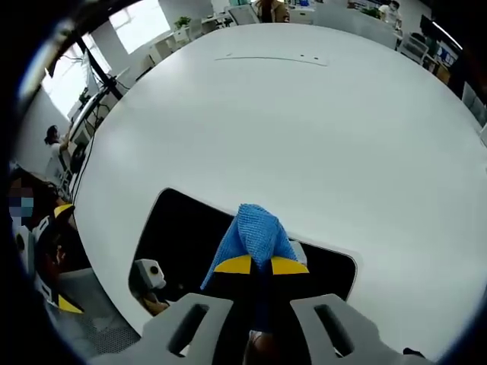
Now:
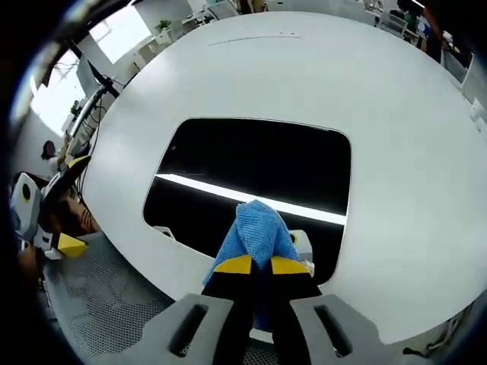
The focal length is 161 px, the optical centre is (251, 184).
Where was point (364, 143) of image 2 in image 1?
[376, 263]
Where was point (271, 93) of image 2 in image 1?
[277, 167]
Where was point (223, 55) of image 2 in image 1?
[228, 76]
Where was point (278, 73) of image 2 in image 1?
[292, 125]
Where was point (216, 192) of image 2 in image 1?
hidden
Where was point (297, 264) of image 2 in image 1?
on the gripper
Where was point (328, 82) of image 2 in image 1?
[357, 152]
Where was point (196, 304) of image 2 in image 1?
on the gripper
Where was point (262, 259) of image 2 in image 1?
on the gripper
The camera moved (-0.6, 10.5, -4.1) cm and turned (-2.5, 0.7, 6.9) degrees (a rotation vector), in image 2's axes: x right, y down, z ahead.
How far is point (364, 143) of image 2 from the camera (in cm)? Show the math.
In image 1: (376, 263)
Lens distortion: too large to triangulate
Depth ≈ 15.2 cm
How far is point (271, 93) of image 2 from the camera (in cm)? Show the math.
In image 1: (277, 167)
Lens distortion: too large to triangulate
Depth ≈ 20.8 cm
